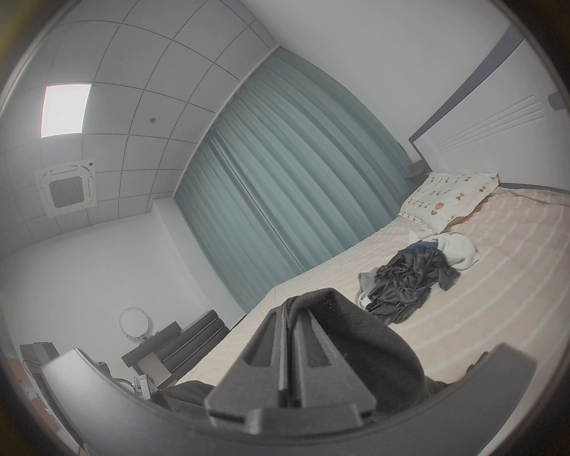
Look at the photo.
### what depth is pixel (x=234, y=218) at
About 88 inches.

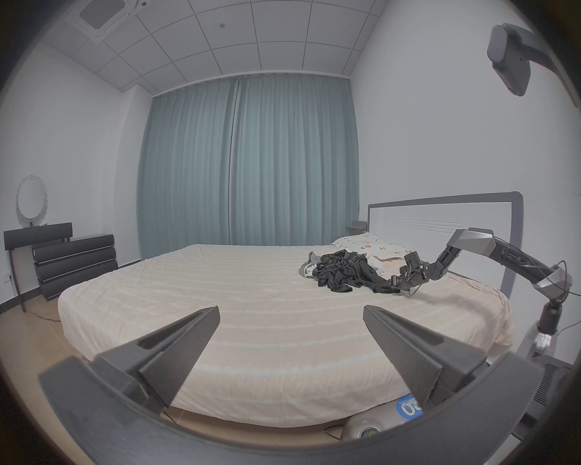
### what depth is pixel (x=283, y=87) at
About 69 inches.

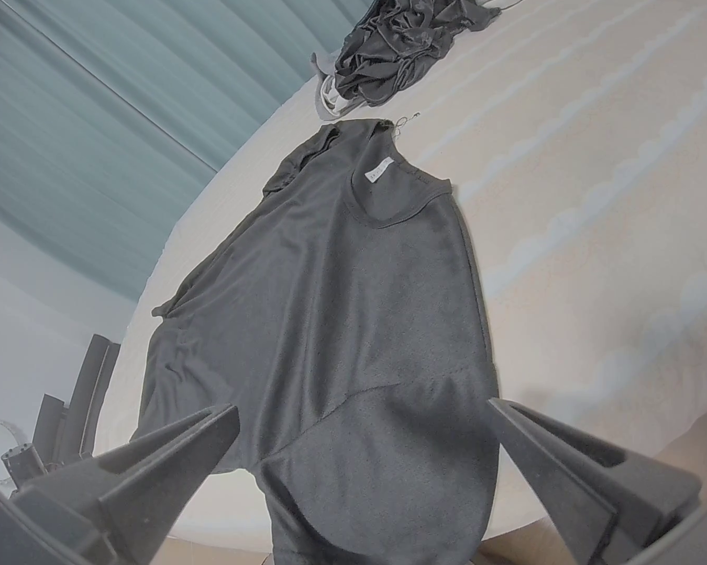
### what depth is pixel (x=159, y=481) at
About 2 inches.

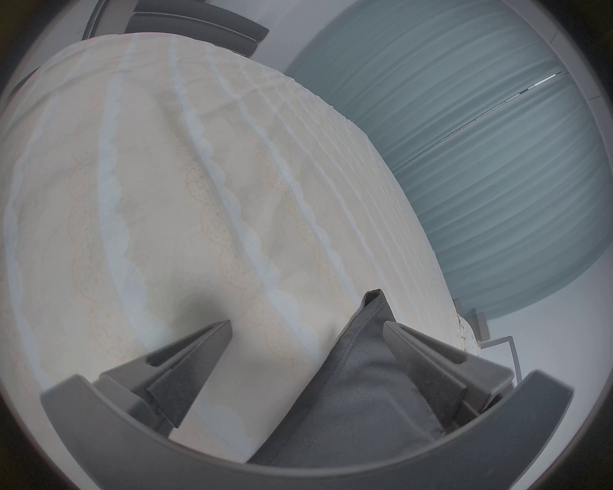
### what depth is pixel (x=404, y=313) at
About 9 inches.

